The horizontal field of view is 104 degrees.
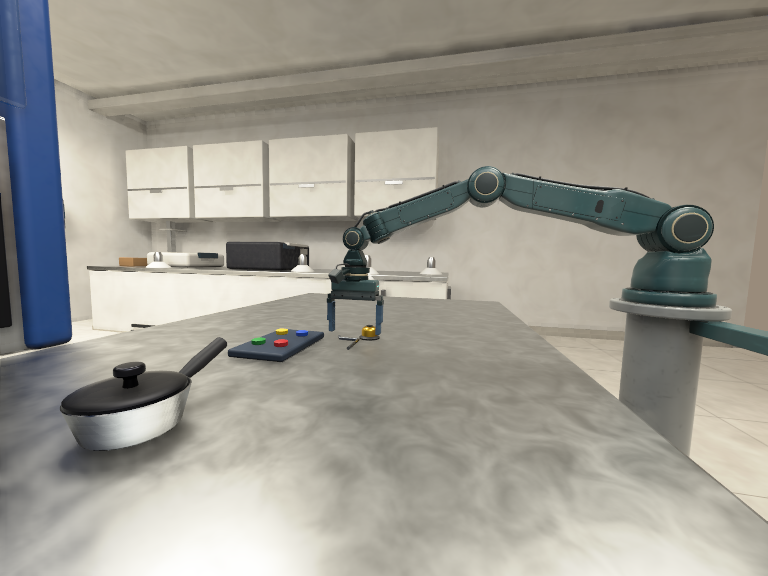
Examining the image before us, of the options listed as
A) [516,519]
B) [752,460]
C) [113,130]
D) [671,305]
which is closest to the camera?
[516,519]

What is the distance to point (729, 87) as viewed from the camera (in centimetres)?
356.9

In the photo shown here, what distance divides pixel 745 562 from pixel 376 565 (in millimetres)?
263

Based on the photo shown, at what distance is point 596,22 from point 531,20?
0.651 meters

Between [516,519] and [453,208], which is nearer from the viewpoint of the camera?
[516,519]

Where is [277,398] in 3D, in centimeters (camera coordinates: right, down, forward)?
(-16.0, 16.6, 45.2)

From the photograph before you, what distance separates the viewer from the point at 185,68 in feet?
12.649

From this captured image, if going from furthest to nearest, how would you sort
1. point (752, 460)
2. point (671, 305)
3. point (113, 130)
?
point (113, 130) → point (752, 460) → point (671, 305)

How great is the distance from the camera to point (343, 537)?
0.227 metres

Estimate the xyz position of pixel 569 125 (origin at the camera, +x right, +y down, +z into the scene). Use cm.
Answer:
(244.3, -214.0, 395.9)

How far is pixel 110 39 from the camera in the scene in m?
3.366

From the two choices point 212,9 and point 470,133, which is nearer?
point 212,9

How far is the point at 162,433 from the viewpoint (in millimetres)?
350

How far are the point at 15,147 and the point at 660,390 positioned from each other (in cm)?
135.6

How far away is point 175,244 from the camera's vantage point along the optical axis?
5.271 meters

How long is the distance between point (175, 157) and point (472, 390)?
19.056 feet

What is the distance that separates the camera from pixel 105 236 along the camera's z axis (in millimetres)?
4824

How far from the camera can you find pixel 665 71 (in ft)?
12.105

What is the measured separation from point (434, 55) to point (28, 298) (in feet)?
13.781

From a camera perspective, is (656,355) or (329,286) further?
(329,286)

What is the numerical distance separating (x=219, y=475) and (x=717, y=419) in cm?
296.6

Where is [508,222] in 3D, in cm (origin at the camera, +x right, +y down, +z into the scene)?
(174.6, -91.9, 421.7)

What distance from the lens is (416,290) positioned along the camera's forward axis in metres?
3.020
